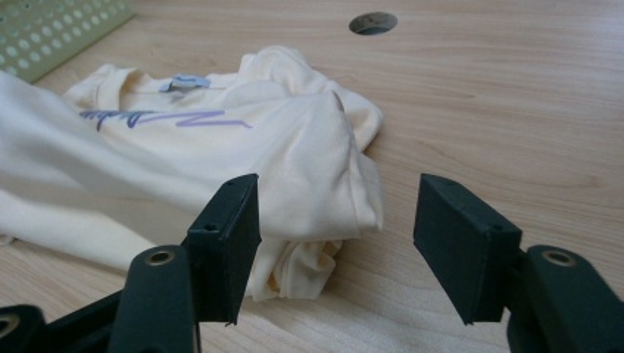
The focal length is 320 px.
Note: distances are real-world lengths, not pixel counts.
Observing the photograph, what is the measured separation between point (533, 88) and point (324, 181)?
0.623 feet

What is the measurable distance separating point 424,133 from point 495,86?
73 millimetres

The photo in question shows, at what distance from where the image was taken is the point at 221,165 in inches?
6.56

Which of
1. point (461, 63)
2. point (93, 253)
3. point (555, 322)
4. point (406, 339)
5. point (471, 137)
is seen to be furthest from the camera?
point (461, 63)

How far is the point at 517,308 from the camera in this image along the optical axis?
6.8 cm

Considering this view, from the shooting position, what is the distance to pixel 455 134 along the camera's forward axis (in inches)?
8.45

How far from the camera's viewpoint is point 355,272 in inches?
6.57

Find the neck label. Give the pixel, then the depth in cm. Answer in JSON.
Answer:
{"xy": [183, 81], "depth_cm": 29.5}

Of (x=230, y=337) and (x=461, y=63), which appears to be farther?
(x=461, y=63)

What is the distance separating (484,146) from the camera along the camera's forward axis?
20.4cm

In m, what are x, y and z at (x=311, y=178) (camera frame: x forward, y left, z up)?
(0.139, 0.000, -0.001)

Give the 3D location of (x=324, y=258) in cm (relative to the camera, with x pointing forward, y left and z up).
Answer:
(16.2, -0.7, -4.2)

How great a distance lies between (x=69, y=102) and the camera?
11.43 inches

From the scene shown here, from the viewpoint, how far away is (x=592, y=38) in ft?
0.830

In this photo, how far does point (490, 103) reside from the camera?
8.94 inches

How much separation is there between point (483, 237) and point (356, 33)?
30.0 centimetres

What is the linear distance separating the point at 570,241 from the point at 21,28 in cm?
53.4
